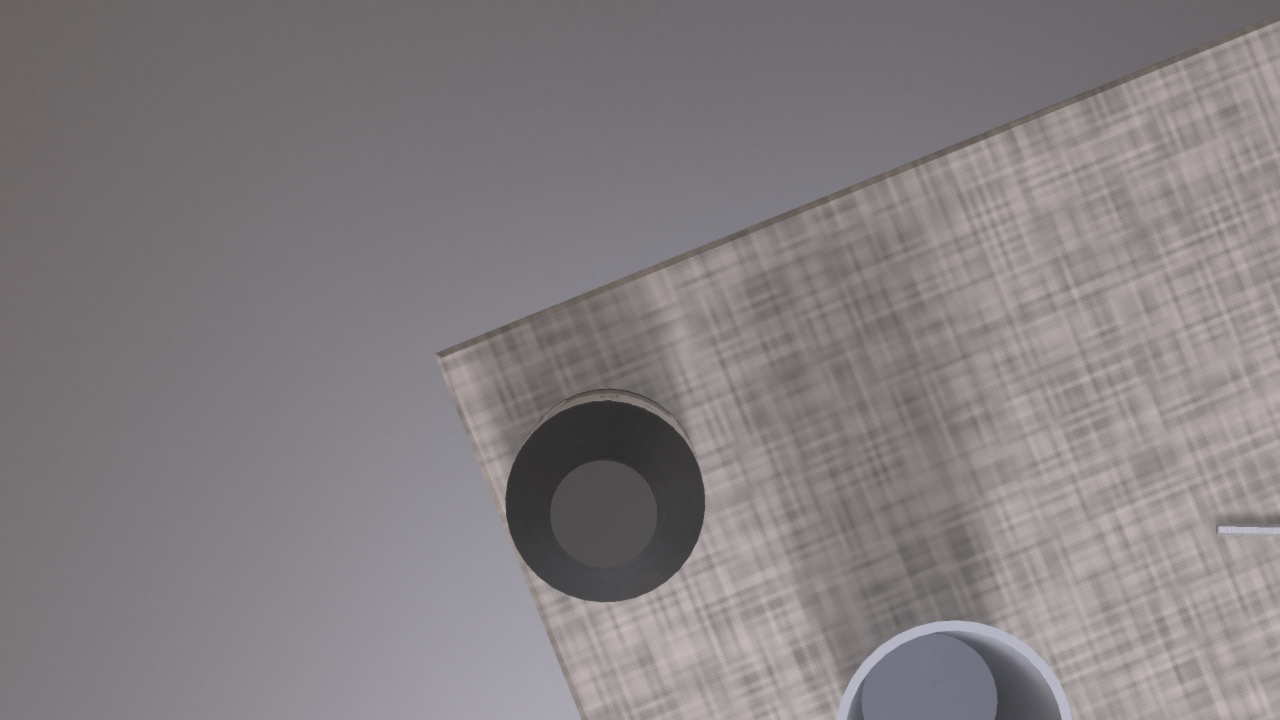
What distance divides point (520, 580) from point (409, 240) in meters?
0.174

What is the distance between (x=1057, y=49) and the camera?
6.762 ft

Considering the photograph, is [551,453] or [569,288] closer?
[551,453]

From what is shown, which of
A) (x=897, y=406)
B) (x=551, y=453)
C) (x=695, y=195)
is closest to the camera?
(x=551, y=453)

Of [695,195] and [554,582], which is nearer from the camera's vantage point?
[554,582]

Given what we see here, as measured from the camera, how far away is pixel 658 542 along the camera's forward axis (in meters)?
1.218

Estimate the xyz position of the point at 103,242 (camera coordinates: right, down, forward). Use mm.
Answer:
(-261, -57, 2064)

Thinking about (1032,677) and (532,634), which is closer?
(1032,677)

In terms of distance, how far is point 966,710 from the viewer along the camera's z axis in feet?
4.457

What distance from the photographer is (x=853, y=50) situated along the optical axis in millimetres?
2061

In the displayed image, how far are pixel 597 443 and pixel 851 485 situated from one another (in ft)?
0.542

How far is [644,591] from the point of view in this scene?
1239 mm

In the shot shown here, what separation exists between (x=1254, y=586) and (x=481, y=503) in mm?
757

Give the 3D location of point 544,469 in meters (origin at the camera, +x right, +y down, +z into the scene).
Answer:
(-0.027, 0.031, 1.221)

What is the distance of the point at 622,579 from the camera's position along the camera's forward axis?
4.021 feet

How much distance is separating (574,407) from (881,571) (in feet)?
0.540

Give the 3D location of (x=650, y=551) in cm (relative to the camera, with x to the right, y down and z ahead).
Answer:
(0.3, 5.5, 121.8)

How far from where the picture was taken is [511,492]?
1.237 m

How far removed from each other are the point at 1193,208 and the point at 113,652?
85.4 cm

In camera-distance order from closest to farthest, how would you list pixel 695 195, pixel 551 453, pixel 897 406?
pixel 551 453
pixel 897 406
pixel 695 195

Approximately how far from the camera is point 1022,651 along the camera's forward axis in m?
1.251

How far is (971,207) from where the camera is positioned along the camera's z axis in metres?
1.358

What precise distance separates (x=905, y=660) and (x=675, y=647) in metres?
0.074
